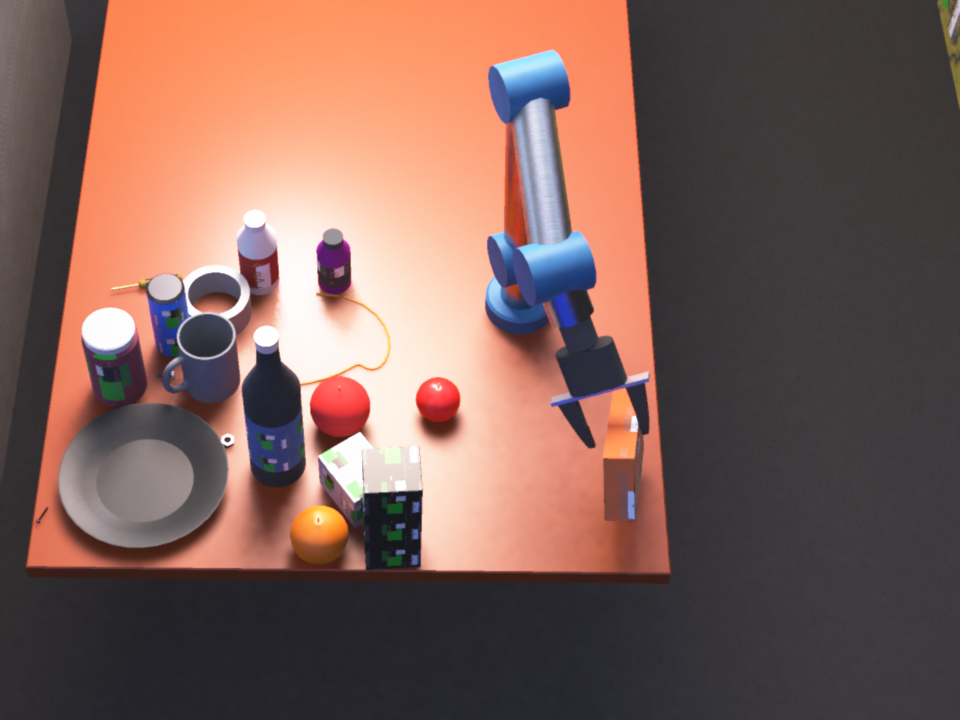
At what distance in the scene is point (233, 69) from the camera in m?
2.967

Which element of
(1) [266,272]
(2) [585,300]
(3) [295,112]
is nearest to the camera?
(2) [585,300]

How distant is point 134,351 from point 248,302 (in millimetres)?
209

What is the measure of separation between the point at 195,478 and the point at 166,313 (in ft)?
0.756

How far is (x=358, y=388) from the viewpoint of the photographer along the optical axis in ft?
8.348

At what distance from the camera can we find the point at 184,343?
257.8 cm

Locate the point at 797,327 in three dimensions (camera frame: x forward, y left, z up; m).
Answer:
(3.852, -0.657, 0.067)

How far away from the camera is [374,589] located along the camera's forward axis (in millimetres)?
3468

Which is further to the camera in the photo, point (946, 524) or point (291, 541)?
point (946, 524)

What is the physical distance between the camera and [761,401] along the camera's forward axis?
3.743 metres

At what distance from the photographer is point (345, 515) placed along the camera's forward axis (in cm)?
250.8

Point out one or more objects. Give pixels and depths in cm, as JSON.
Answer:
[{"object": "bottle", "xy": [273, 415], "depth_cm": 238.4}, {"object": "plate", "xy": [143, 475], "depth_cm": 252.9}]

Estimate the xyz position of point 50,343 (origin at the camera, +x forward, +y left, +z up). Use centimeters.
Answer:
(375.5, 86.6, 3.3)

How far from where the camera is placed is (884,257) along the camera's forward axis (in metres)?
3.967

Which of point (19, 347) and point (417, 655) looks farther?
point (19, 347)

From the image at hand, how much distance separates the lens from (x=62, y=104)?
162.25 inches

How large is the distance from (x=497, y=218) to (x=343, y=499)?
56.2cm

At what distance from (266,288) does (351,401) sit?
27.5cm
